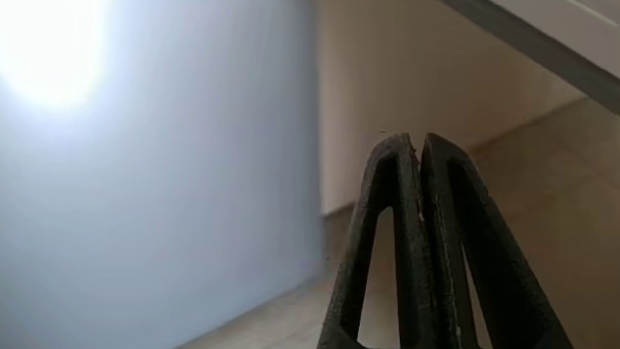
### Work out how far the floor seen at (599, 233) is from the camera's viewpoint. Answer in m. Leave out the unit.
1.40

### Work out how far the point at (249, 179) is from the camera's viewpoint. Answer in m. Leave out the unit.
1.03

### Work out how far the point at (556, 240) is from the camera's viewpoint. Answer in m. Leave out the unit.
1.39

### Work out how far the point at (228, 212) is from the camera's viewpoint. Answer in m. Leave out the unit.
1.05

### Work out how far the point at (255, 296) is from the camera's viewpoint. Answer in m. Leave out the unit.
1.23

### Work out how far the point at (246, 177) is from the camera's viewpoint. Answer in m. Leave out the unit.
1.02

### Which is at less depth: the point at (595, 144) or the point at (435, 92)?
point at (435, 92)

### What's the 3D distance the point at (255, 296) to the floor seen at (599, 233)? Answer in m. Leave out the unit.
0.78

